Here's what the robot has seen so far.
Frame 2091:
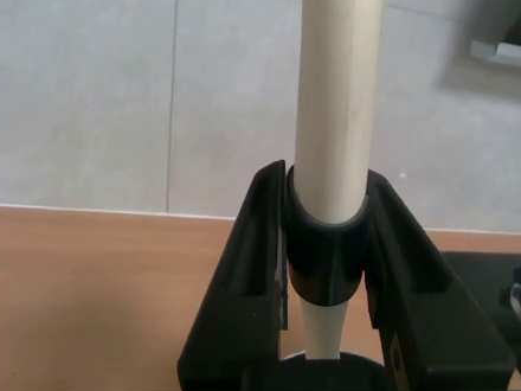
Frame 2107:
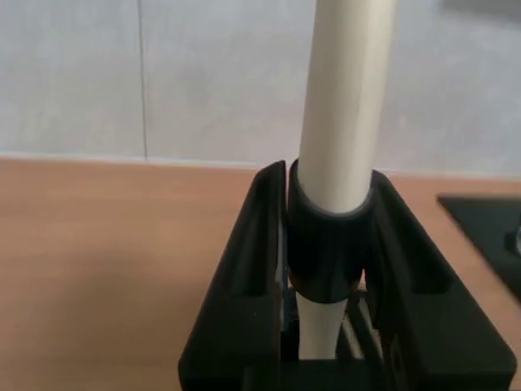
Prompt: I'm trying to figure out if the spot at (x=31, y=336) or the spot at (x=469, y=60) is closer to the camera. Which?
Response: the spot at (x=31, y=336)

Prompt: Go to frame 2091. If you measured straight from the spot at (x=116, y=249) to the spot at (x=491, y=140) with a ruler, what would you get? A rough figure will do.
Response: 0.69 metres

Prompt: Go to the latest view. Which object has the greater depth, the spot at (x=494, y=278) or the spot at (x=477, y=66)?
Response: the spot at (x=477, y=66)

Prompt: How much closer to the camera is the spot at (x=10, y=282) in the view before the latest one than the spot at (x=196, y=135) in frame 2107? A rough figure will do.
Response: 0.16 metres

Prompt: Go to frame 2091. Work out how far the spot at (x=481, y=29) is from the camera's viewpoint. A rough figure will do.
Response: 0.56 metres

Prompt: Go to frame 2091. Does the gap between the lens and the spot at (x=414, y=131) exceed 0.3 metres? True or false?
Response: true

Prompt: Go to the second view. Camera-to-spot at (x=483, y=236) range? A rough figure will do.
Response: 0.64 metres

